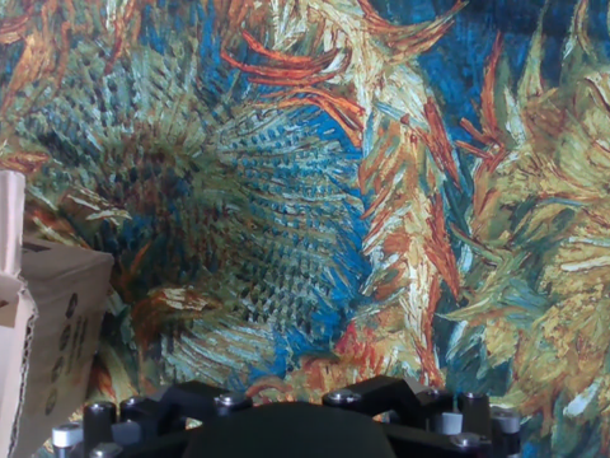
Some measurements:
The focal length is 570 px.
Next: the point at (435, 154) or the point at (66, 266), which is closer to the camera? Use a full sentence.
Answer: Comparing the point at (435, 154) with the point at (66, 266), the nearer to the camera is the point at (66, 266).
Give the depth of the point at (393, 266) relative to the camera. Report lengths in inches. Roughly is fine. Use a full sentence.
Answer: The distance between the lens and the point at (393, 266) is 17 inches.
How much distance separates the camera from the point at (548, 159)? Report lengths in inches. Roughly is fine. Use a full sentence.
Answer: The estimated depth of the point at (548, 159) from the camera is 17 inches.
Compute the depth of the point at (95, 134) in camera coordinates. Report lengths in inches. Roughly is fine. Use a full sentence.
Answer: Seen from the camera, the point at (95, 134) lies at a depth of 16 inches.
